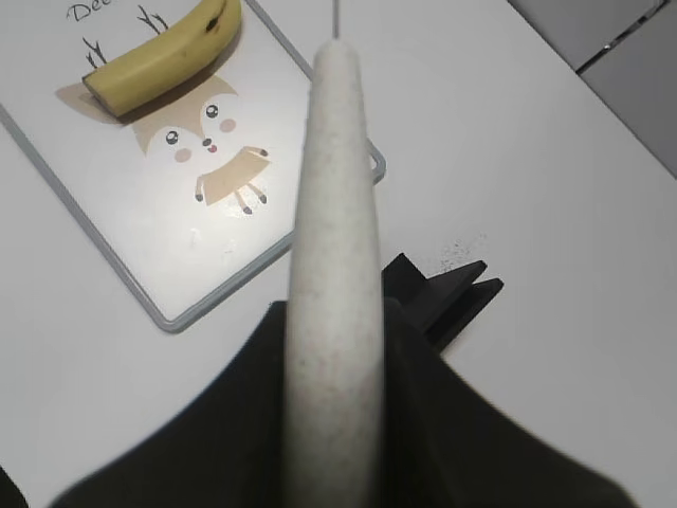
### Tell me the distance between the point at (x=630, y=255) and the banana near (x=160, y=52). (Unit: mm) Reply in plain English.
Around 432 mm, point to point.

### I want to know how far the point at (x=266, y=356) is from the camera. (Unit: mm) Reply in plain English.
Approximately 94 mm.

### Given 100 mm, is the point at (x=510, y=440) nearer the camera than that? (yes/no)
yes

### In this picture, how far from the camera is the banana near (x=160, y=52) (mm)? Reply in plain English.
It's about 398 mm away.

### Which object lies further away from the lens, the point at (x=343, y=348) or the point at (x=154, y=186)? Reply in plain English.
The point at (x=154, y=186) is more distant.

